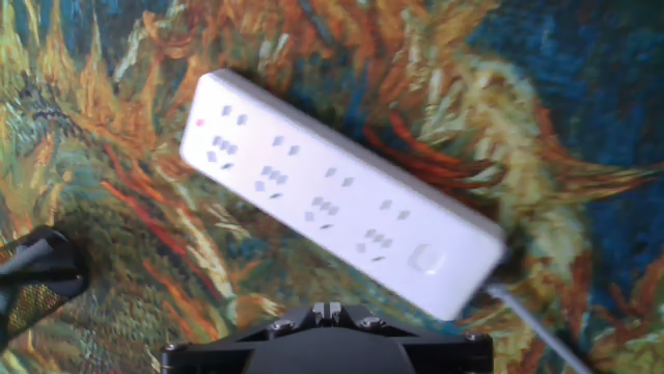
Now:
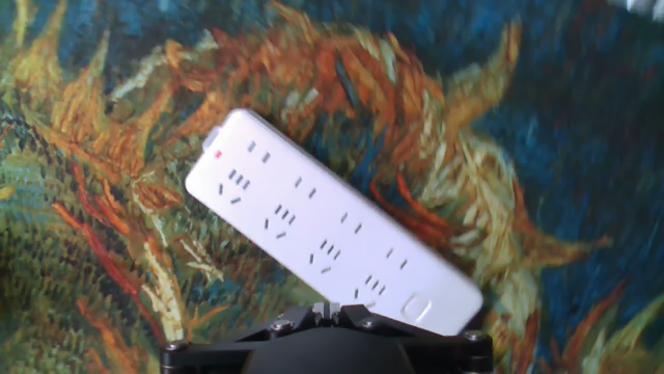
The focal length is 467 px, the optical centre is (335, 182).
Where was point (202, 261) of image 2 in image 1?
[228, 221]
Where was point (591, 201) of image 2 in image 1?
[646, 111]
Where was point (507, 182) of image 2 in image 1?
[525, 104]
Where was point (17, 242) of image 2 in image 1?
[88, 216]
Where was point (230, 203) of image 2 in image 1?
[222, 169]
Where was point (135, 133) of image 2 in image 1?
[141, 109]
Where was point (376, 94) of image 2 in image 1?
[348, 24]
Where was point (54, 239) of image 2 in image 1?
[111, 211]
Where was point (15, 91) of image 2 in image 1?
[47, 87]
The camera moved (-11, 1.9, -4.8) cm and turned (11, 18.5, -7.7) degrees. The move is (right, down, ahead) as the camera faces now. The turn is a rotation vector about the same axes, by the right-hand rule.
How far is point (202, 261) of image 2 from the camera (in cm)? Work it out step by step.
Match in image 1: (228, 221)
Lens distortion: small
Corrected for the turn = (228, 221) rotated by (-11, -18.5, 7.7) degrees = (30, 298)
Parallax in x = 30 − 202 = -172 px
Pixels from centre = 30 − 335 = -305 px
Depth = (focal length × move right − pixels from centre × move ahead) / parallax = (467 × (-11) − (-305) × (-4.8)) / (-172) = (-5137 − 1464) / (-172) = -6601 / (-172) = 38.4 cm
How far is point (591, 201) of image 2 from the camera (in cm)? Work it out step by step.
Match in image 1: (646, 111)
Lens distortion: small
Corrected for the turn = (646, 111) rotated by (-11, -18.5, 7.7) degrees = (461, 232)
Parallax in x = 461 − 591 = -130 px
Pixels from centre = 461 − 335 = 126 px
Depth = (focal length × move right − pixels from centre × move ahead) / parallax = (467 × (-11) − 126 × (-4.8)) / (-130) = (-5137 − (-604.8)) / (-130) = -4532.2 / (-130) = 34.9 cm
